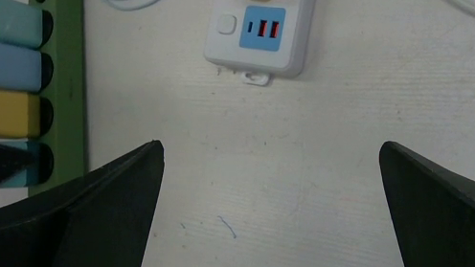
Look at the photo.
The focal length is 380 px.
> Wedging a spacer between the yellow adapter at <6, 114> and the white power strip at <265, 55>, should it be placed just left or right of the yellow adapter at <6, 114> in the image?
Right.
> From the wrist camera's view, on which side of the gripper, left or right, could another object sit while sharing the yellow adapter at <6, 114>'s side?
Left.
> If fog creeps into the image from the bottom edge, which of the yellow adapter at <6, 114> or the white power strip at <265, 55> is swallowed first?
The yellow adapter.
